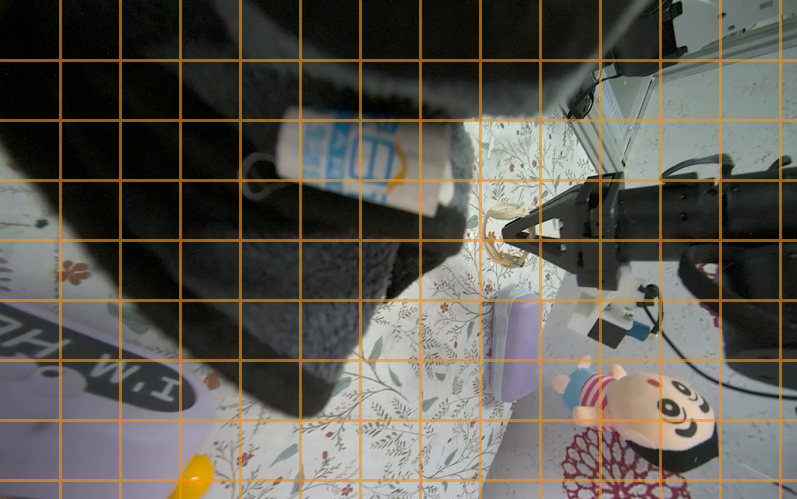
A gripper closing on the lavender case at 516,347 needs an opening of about 2.9in.
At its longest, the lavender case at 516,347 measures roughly 6.9in.
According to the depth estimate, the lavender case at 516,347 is 16.9in from the camera.
